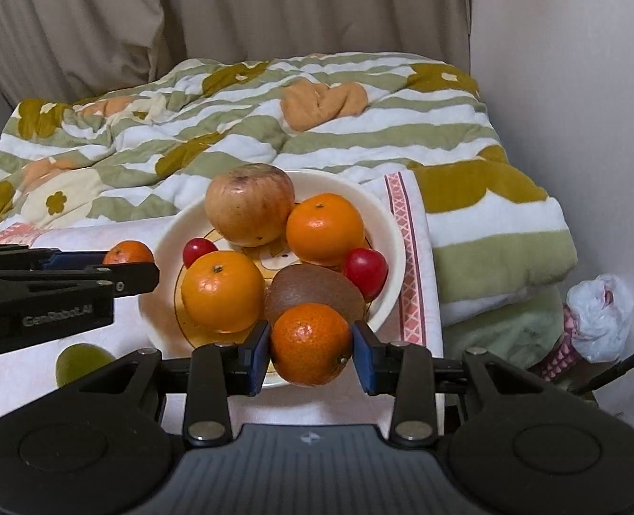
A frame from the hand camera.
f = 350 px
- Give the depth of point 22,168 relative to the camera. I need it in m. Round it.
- About 0.81 m
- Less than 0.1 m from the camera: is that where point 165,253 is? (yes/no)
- No
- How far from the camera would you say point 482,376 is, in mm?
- About 77 mm
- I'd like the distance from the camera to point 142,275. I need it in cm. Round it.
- About 17 cm
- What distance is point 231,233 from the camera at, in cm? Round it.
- About 27 cm
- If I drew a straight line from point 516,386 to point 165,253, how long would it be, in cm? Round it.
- About 27 cm
